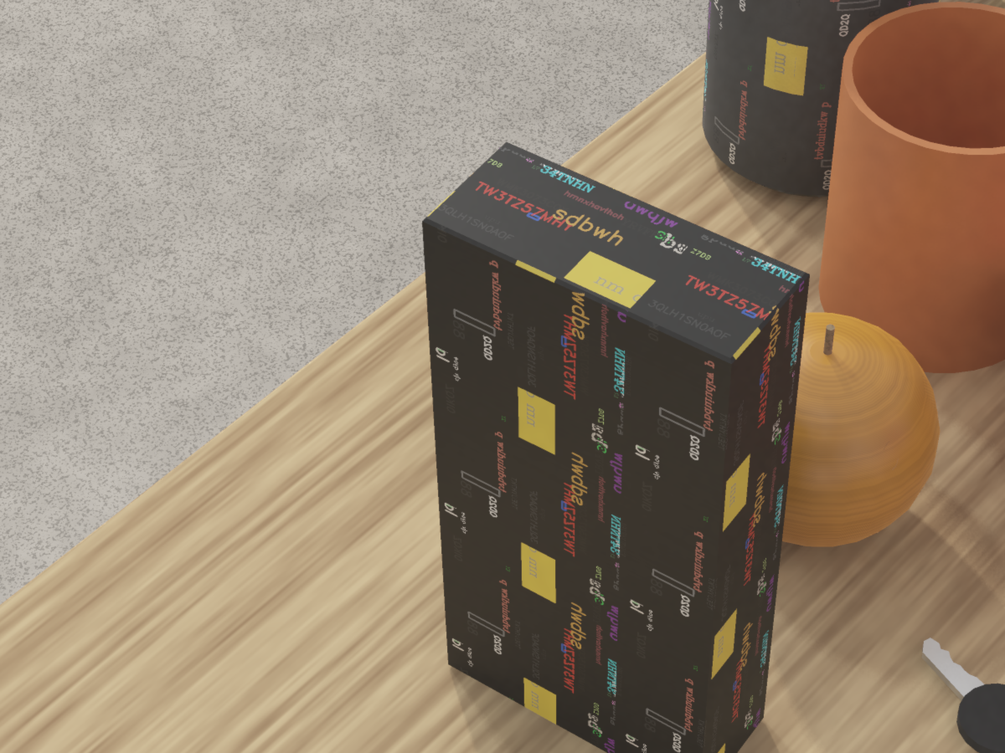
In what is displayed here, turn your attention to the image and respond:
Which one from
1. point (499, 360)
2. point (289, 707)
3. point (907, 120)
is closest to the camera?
point (499, 360)

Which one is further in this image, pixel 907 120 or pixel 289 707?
pixel 907 120

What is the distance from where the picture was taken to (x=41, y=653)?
68.9cm

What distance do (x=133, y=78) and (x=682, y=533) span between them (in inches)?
71.06

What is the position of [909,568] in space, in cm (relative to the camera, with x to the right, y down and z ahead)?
(12.4, 5.8, 70.6)

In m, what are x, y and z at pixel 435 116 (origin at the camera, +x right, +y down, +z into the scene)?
(-0.065, -0.252, 2.248)

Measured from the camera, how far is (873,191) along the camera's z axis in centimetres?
72.3

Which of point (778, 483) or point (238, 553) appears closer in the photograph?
point (778, 483)

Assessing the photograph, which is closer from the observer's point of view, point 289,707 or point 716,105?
point 289,707

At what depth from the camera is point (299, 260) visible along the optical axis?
210.9cm

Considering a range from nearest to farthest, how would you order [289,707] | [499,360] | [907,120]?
[499,360] < [289,707] < [907,120]

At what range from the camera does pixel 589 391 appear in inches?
22.02

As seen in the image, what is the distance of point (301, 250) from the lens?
2118 mm

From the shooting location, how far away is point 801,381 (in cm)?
67.2

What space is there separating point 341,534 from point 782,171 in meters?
0.21

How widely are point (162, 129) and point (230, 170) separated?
0.09m

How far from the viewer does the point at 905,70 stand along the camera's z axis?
2.500ft

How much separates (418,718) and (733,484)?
15.6 centimetres

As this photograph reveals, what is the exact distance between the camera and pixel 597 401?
56.0 cm

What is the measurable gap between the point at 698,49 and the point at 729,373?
1.82 meters

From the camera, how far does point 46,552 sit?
187.4cm

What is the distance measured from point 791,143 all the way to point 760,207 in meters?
0.03

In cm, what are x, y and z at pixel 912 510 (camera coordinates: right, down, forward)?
(12.7, 4.2, 72.2)
